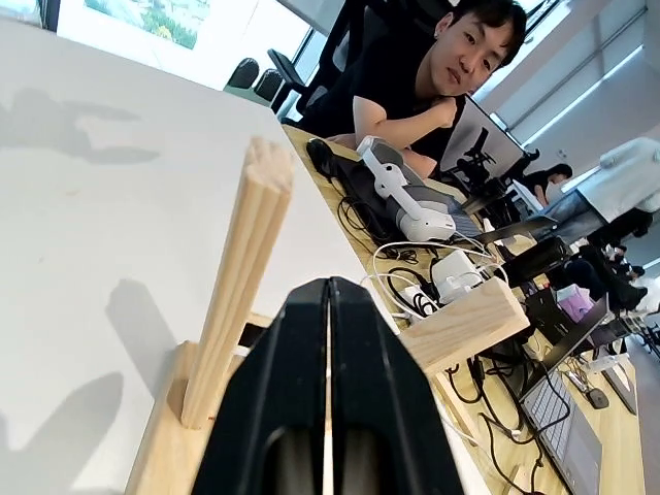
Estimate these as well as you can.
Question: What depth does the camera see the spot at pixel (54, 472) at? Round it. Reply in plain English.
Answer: I'd say 19cm.

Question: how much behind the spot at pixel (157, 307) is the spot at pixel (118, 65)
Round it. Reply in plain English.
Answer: Close to 16cm.

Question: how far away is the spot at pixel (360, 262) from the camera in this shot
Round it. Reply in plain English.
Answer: The depth is 56cm.

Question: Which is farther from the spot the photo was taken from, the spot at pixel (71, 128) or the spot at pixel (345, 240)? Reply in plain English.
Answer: I'd go with the spot at pixel (345, 240).

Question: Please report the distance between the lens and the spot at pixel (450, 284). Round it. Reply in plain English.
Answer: 59cm from the camera.

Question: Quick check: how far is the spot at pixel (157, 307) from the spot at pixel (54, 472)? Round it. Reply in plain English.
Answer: That's roughly 14cm.

